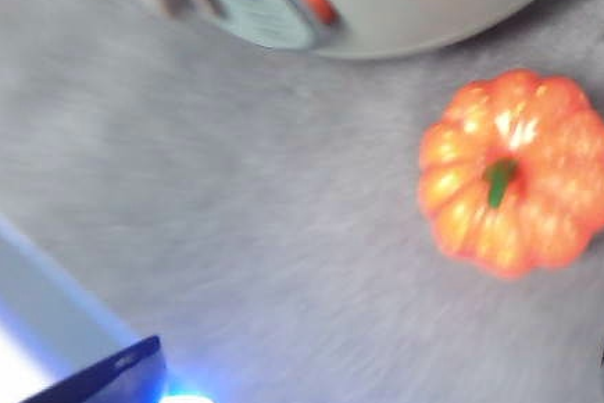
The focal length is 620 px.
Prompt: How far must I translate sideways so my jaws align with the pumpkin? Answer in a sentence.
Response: Laterally, the pumpkin lies away from the gripper tips by 5.1 cm to the right.

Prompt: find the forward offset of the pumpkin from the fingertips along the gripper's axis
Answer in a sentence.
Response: The approach depth from the fingertips to the pumpkin is about 11.5 cm.

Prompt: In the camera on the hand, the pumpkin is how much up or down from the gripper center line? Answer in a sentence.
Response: According to the wrist camera, the pumpkin sits relative to the claw's center line at 0.2 cm up.

